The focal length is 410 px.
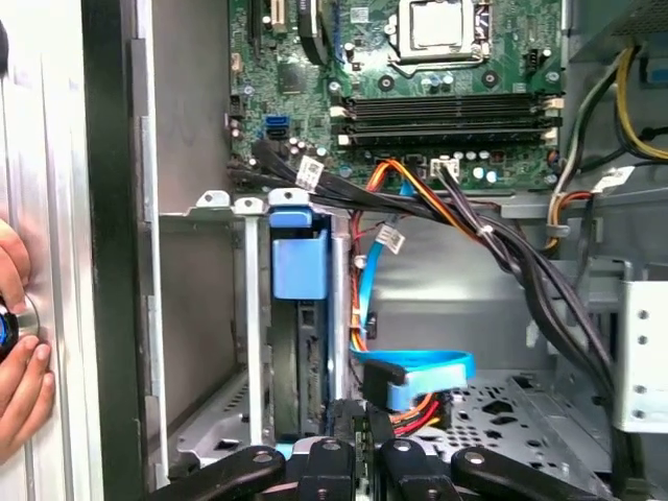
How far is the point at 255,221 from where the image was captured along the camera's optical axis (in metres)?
0.184

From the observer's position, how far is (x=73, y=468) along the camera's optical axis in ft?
1.237

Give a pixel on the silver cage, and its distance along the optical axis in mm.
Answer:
[225, 312], 319 mm

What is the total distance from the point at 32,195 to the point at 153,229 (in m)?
0.274

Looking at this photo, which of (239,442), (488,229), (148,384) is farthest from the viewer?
(488,229)

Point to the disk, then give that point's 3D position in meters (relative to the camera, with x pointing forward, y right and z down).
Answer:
[296,344], at (0.187, -0.017, 0.041)

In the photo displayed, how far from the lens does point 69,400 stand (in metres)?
0.375

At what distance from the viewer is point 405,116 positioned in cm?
29.8

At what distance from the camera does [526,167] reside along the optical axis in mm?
300

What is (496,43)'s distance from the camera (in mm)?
296

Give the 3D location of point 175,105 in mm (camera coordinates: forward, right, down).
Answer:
(238, -92, -87)

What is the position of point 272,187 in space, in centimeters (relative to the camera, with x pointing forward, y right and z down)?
(26.6, -3.9, -4.4)

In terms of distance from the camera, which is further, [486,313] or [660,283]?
[486,313]

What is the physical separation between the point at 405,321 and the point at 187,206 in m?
0.188

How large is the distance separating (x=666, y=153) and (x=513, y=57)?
0.388 ft

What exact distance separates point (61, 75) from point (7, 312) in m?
0.211

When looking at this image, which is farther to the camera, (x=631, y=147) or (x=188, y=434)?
(x=631, y=147)

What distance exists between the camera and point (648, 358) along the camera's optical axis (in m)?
0.160

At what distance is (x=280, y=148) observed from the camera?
0.298 m
